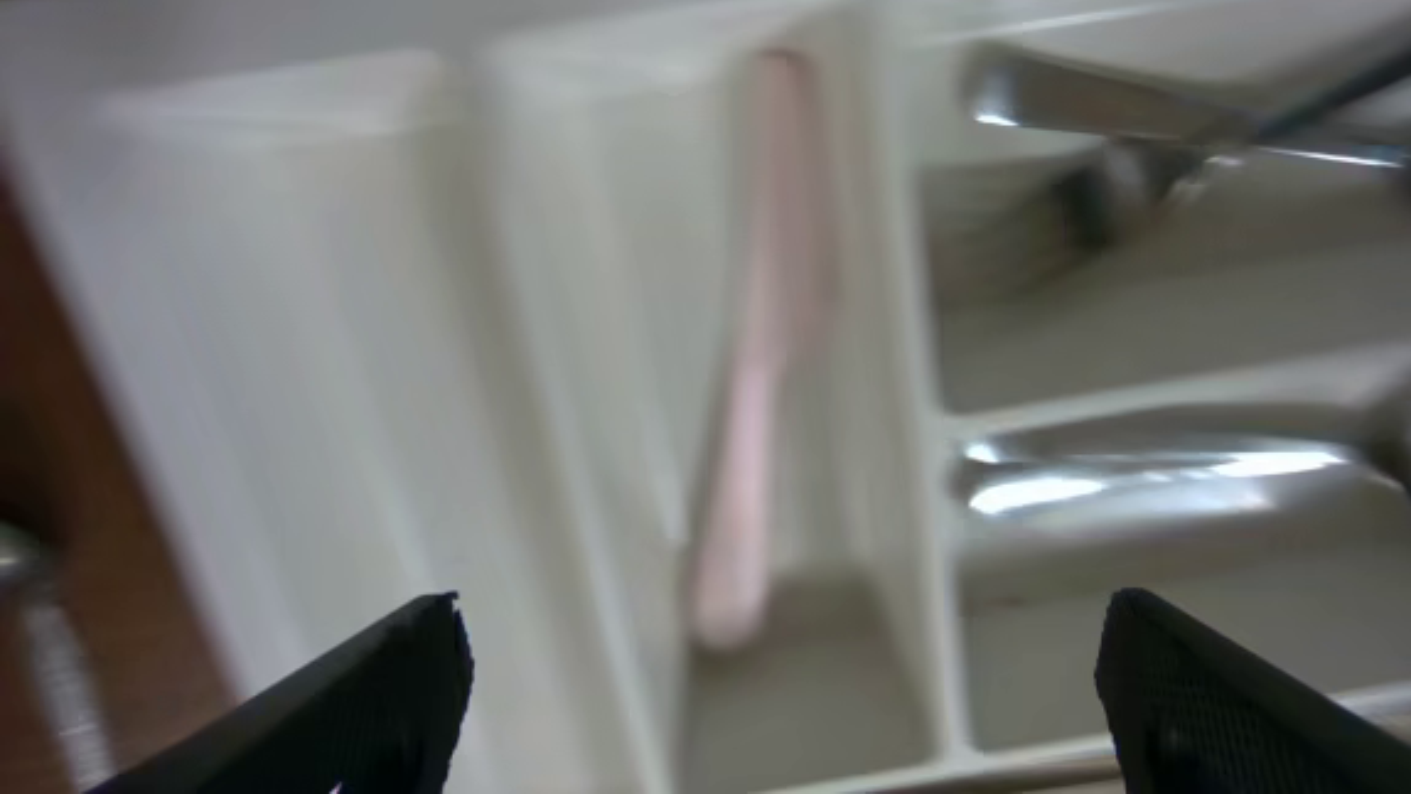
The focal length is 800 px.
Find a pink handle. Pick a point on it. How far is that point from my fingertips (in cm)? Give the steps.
Where the fingertips would meet: pixel (781, 636), depth: about 9.5 cm
Pink handle: pixel (728, 598), depth: about 24.7 cm
Forward = object depth - fingertip depth = 24.7 - 9.5 = 15.2 cm
Right of the fingertips: about -1.8 cm
Down from the fingertips: about 4.2 cm
Total distance = sqrt(forward^2 + right^2 + down^2) = sqrt(15.2^2 + (-1.8)^2 + 4.2^2) = 15.9 cm
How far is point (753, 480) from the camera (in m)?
0.237
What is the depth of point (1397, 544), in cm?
25.2
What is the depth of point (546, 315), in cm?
22.0
